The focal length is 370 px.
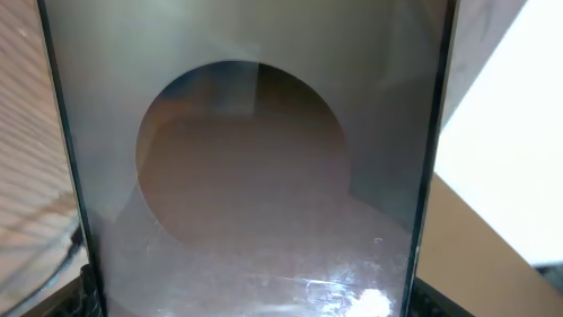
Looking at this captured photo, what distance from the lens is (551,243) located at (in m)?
0.790

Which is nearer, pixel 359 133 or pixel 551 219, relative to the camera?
pixel 359 133

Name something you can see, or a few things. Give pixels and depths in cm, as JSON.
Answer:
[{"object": "phone", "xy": [247, 111], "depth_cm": 7.7}]

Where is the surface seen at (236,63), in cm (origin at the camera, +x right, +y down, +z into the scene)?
(-0.9, -1.9, 7.4)

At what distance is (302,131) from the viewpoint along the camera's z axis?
7.8 centimetres

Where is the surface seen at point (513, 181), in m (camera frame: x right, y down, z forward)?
(0.465, 0.046, 0.757)

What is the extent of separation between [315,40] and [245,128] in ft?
0.074

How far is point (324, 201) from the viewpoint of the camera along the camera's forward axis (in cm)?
8.3

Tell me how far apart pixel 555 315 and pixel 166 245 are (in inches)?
42.11

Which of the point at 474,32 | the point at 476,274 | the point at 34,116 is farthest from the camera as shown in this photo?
the point at 476,274

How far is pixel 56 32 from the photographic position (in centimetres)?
7.2

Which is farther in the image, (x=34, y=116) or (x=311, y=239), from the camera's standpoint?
(x=34, y=116)

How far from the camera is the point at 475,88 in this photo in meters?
0.675

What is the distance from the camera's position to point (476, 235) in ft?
3.107

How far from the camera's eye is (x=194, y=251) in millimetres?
87

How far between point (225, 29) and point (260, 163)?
1.12 inches

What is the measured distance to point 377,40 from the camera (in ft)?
0.239

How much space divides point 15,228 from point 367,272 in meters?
0.201
